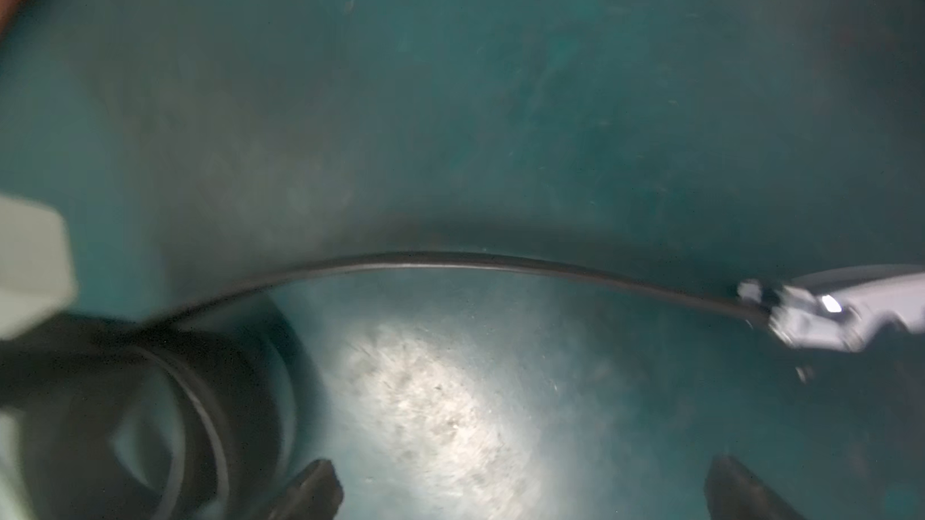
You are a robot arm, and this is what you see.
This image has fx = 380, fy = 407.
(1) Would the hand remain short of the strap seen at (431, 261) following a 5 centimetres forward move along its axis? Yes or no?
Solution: yes
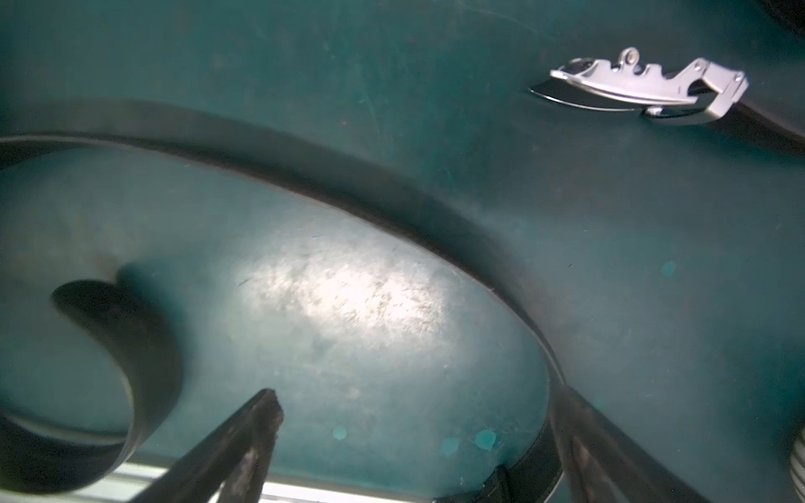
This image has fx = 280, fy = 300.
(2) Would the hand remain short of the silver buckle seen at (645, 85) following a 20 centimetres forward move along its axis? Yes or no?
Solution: no
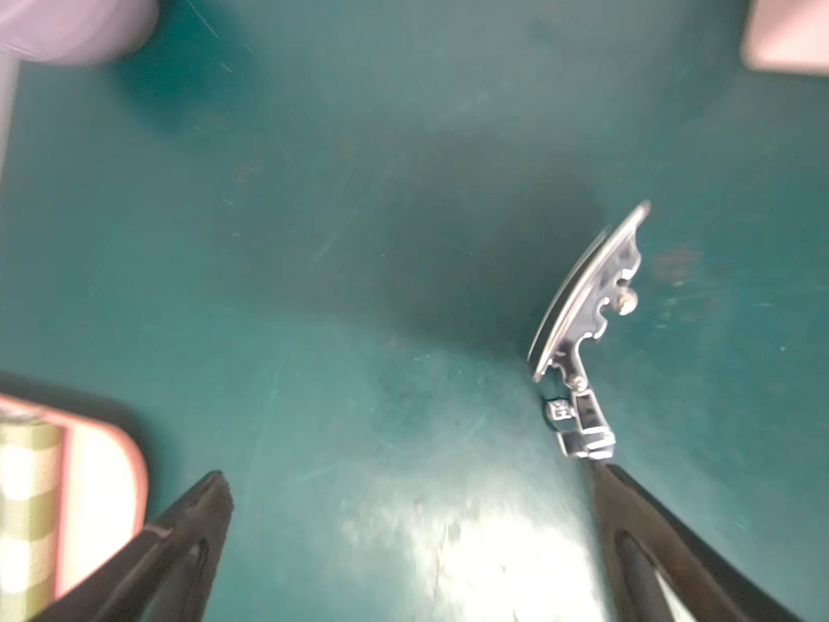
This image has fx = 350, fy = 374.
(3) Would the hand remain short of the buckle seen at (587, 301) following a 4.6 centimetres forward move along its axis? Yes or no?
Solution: yes
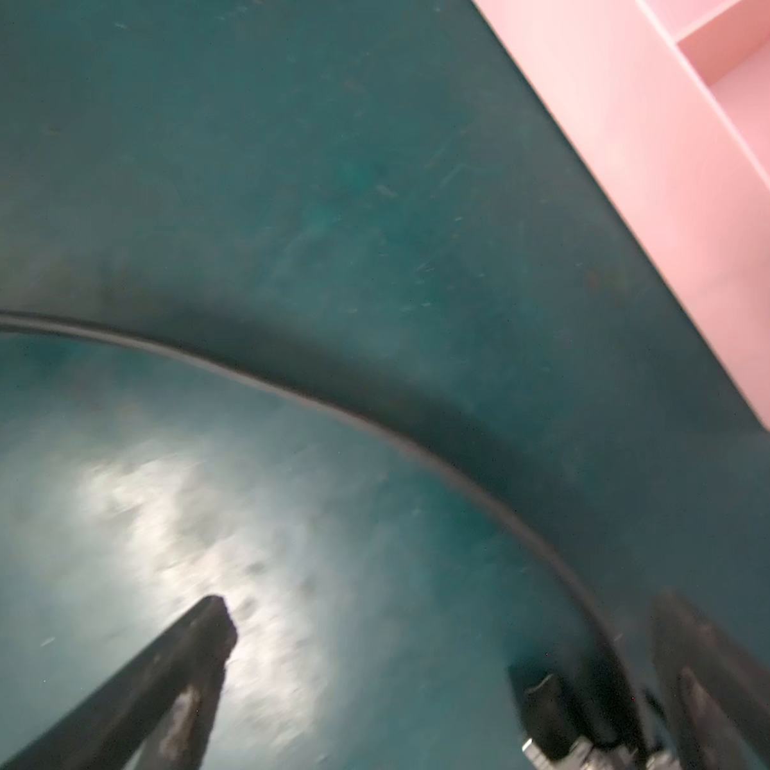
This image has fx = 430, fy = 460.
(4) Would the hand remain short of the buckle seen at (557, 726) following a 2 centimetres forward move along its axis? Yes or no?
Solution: yes
